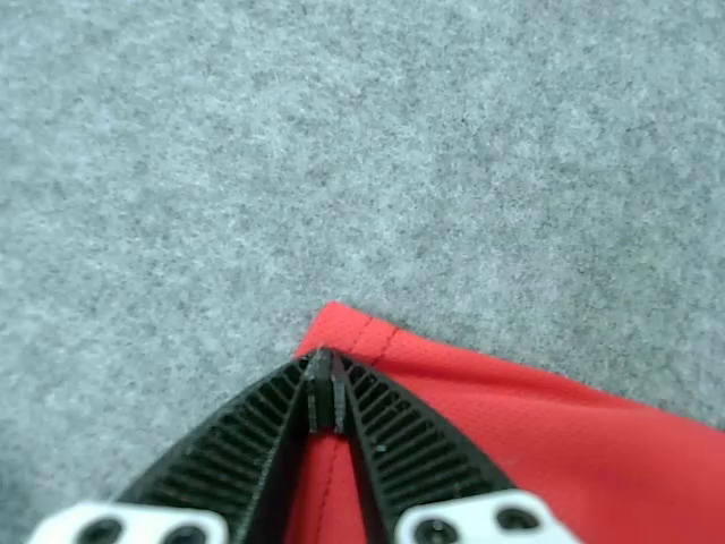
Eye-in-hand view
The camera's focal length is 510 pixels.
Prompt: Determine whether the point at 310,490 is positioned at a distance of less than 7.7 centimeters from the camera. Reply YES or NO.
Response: NO

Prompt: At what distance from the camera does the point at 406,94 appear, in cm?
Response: ~14.1 centimeters

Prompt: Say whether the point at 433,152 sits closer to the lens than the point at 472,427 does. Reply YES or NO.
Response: NO

